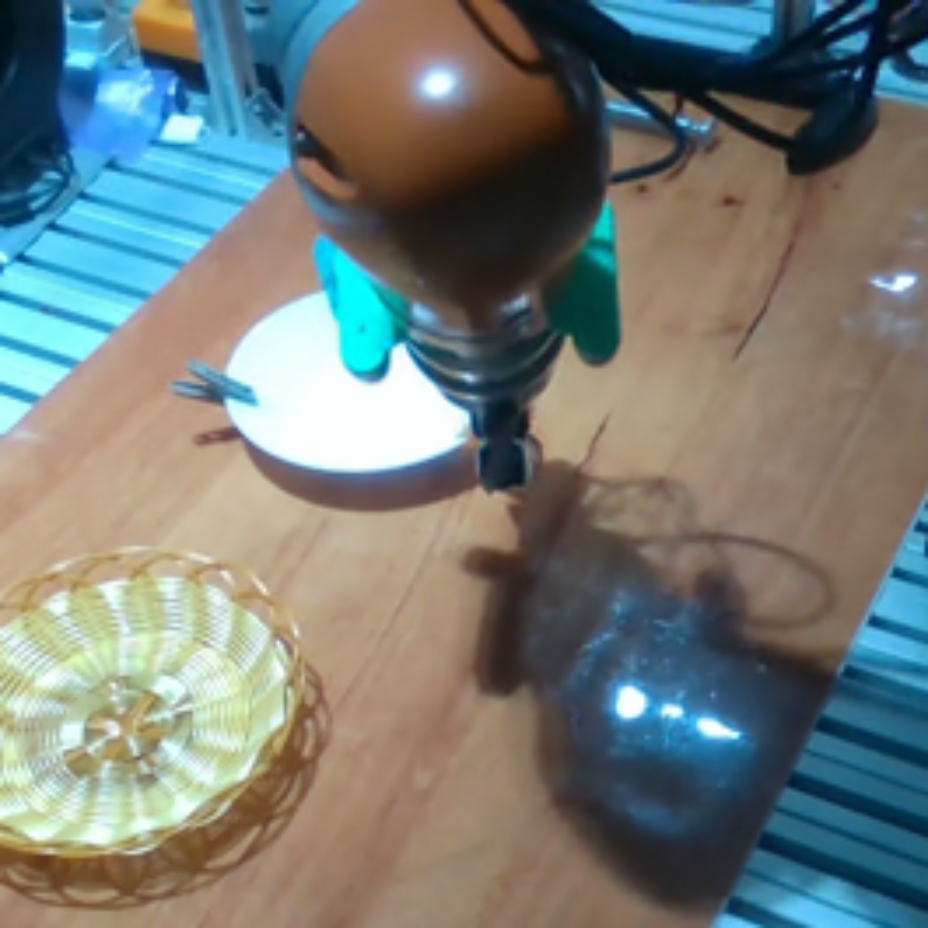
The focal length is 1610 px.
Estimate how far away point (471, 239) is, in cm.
60.6
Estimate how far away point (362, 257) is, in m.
0.63
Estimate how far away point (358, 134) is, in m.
0.59
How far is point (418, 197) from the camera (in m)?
0.59
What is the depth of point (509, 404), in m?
0.88
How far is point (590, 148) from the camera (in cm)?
60.4
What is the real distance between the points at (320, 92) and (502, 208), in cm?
8.3
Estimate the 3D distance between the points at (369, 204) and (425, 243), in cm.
2.5
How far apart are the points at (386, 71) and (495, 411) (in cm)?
31.0
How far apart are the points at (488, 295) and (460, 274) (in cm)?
3.2
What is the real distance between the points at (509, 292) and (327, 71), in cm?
11.3
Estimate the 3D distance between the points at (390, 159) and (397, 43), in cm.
4.6
